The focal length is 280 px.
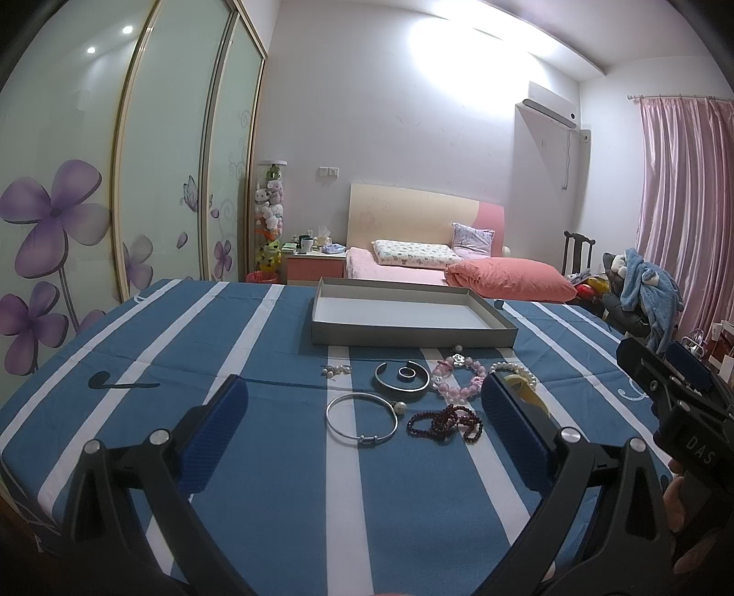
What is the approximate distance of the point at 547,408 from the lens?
0.911 ft

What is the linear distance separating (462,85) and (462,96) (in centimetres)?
13.1

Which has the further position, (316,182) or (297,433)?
(316,182)

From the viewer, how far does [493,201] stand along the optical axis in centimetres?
243.7

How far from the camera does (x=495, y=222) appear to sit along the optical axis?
7.935 feet

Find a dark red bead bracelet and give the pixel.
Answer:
(444, 422)

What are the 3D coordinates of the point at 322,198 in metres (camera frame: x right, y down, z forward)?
(-0.373, -0.862, 2.282)

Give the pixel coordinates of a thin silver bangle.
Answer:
[361,416]

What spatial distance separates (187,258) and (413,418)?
4.928 feet

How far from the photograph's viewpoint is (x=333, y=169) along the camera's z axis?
2207mm

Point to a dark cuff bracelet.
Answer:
(400, 385)

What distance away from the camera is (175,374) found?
0.273 metres

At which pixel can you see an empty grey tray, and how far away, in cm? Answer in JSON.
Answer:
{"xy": [413, 333], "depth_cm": 39.1}

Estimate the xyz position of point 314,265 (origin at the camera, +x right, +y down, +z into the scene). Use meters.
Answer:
(-0.393, -0.257, 2.123)

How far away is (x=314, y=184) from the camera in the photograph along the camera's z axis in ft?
7.318

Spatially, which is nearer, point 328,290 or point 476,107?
point 328,290

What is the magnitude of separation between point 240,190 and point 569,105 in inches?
138.55

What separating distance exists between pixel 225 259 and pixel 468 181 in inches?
86.15

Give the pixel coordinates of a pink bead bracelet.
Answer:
[457, 381]

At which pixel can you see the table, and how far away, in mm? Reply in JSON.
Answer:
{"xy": [257, 449], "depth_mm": 206}

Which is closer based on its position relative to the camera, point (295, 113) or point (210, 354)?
point (210, 354)

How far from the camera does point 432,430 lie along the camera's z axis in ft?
0.815

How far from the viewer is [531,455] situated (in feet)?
0.212
